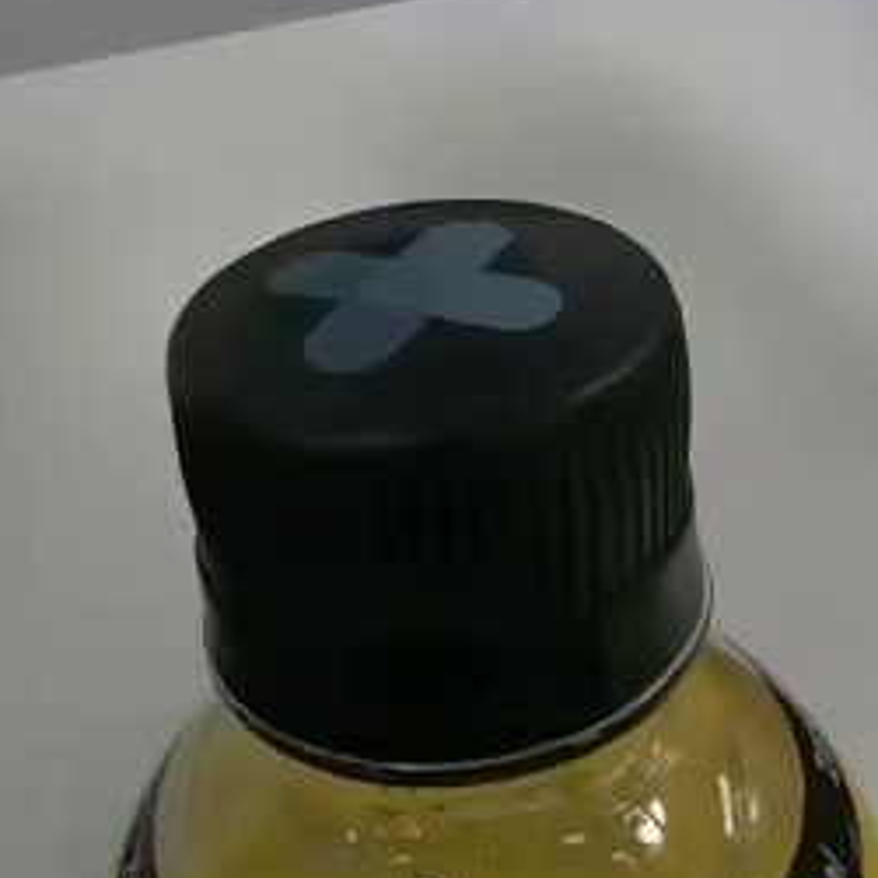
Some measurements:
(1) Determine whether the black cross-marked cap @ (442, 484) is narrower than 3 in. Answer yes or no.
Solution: Yes
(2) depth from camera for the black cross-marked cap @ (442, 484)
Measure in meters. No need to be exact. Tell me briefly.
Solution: The camera sees the black cross-marked cap @ (442, 484) at a depth of 0.07 m.
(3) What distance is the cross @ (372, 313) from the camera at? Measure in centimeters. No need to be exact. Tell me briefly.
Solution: In camera coordinates, the cross @ (372, 313) has a depth of 8 cm.
